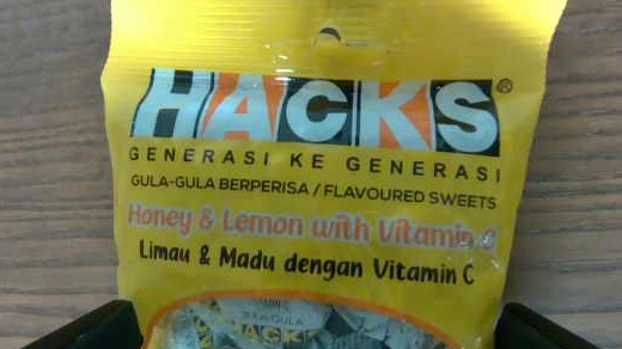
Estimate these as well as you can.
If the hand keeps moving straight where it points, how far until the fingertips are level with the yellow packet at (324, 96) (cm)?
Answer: 2.2
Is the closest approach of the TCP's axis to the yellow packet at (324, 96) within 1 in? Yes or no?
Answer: no
